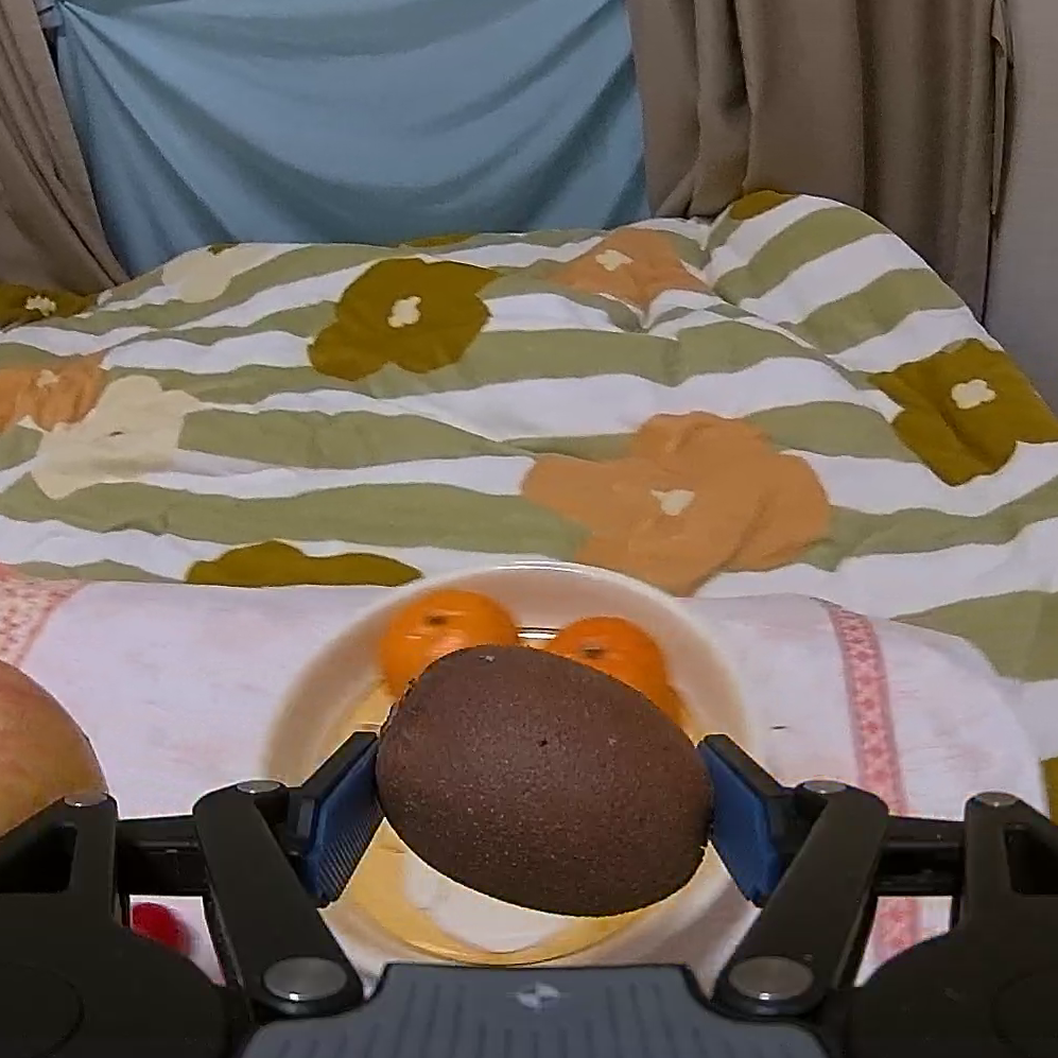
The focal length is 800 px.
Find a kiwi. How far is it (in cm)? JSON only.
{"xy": [525, 773], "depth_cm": 11.6}
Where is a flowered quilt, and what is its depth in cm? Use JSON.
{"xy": [756, 399], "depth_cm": 77.4}
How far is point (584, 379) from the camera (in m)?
0.821
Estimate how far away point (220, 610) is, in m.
0.414
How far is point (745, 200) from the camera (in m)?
1.081
